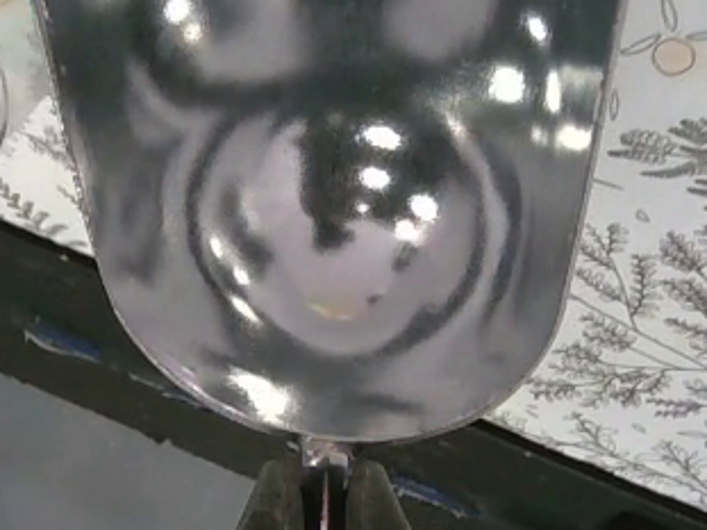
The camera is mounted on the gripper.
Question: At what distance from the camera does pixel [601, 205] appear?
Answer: about 24.5 cm

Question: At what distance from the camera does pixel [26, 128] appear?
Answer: about 30.2 cm

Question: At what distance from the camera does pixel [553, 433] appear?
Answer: about 32.8 cm

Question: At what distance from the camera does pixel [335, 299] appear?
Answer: about 10.4 cm

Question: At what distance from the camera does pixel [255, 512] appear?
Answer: about 11.2 cm

